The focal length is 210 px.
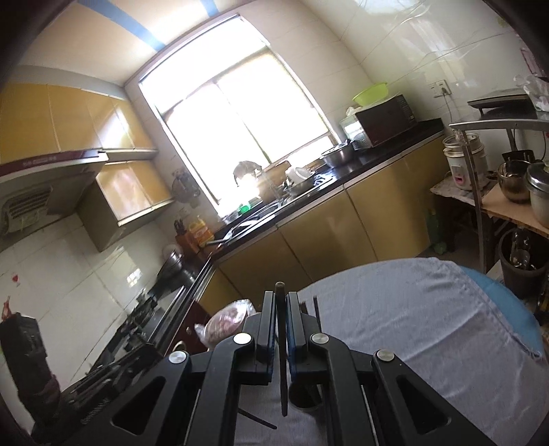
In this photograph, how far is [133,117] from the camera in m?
1.274

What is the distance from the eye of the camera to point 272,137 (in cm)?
154.8

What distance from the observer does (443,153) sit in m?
0.935

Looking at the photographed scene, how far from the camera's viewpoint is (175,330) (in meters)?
0.664

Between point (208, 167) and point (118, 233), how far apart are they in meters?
0.925

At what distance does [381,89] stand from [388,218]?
35.72 inches

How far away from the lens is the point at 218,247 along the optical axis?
127.4 cm

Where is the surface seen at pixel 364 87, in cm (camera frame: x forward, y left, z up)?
(130.4, -72.1, 129.3)

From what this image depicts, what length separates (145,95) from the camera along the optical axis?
1294 mm

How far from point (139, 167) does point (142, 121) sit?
0.543 meters

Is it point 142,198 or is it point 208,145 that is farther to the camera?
point 208,145

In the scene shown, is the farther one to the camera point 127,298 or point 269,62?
point 269,62

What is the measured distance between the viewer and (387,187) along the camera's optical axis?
1046 millimetres

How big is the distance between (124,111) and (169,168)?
724 millimetres

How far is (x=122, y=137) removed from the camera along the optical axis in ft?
3.492

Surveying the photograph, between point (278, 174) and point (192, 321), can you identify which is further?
point (278, 174)

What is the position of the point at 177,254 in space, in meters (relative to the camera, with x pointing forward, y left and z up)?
(1.477, 0.766, -0.095)

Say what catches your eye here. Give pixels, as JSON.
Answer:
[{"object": "loose chopstick", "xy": [257, 419]}]
